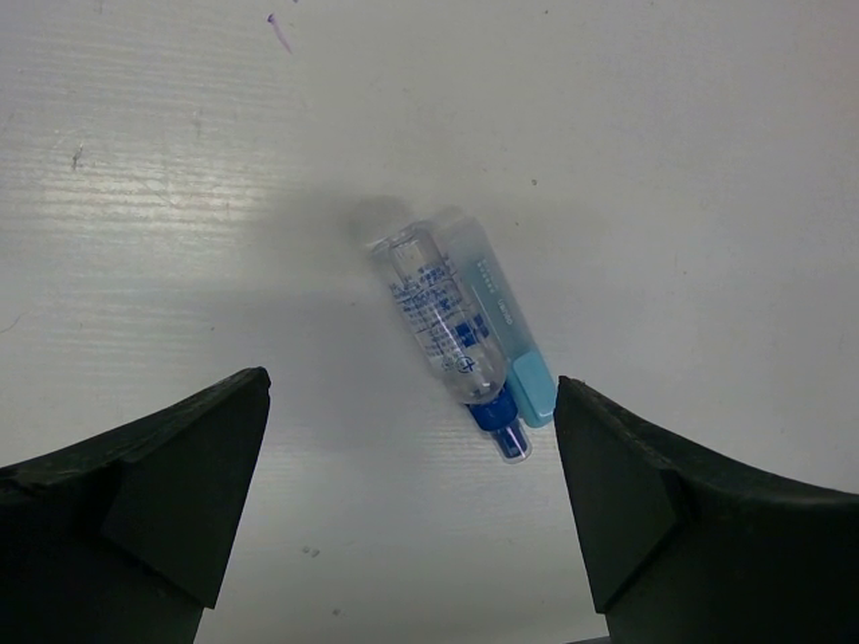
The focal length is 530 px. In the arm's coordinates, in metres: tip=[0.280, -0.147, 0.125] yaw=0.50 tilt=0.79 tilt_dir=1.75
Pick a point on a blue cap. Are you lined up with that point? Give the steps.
Blue cap: at (497, 416)
Spot straight below the gripper: (348, 329)
Error right in the picture ≈ 0.069 m
Error up in the picture ≈ -0.043 m
Picture right, in the arm's axes = (cos(yaw), sin(yaw)) = (cos(0.50), sin(0.50)) = (0.878, 0.479)
Picture up, in the arm's axes = (-sin(yaw), cos(yaw)) = (-0.479, 0.878)
Move = error right × picture right + error up × picture up = 0.069 × (0.878, 0.479) + (-0.043) × (-0.479, 0.878) = (0.081, -0.005) m
Target = tip + move = (0.280, -0.147) + (0.081, -0.005) = (0.361, -0.152) m
Distance to move = √(0.081² + (-0.005)²) = 0.081 m
Lined up (within 0.02 m)? 0.081 ≥ 0.02, so no
